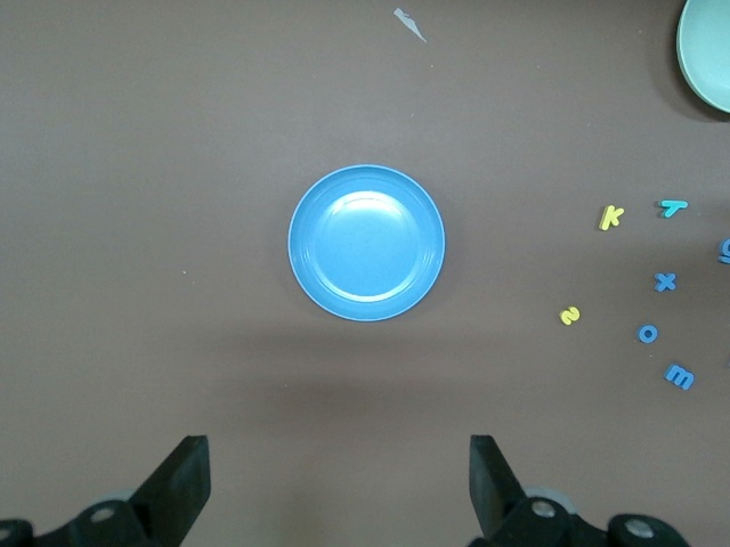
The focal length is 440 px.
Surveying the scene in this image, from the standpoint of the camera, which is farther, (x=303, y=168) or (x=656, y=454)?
(x=656, y=454)

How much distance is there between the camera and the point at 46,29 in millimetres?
539

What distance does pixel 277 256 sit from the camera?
0.580 meters

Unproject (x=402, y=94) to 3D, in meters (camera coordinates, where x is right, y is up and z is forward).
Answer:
(0.043, 0.235, 0.560)

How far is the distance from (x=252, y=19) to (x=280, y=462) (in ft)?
1.910

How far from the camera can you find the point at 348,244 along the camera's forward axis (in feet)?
1.883

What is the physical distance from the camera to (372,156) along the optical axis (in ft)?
1.866

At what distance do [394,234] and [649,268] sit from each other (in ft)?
1.158

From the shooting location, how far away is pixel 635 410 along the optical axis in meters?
0.619

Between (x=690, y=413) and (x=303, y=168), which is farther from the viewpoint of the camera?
(x=690, y=413)

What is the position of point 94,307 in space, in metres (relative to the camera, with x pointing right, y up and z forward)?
(-0.364, -0.038, 0.581)

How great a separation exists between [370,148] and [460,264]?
0.192 m

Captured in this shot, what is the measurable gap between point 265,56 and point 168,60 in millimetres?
121

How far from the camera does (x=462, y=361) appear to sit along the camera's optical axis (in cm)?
60.4

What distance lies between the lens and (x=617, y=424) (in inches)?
24.45

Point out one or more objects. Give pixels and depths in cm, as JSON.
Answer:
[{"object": "blue plate", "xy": [366, 244], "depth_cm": 57.5}]

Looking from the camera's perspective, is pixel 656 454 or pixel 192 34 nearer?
pixel 192 34

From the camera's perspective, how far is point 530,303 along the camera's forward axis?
59.7cm
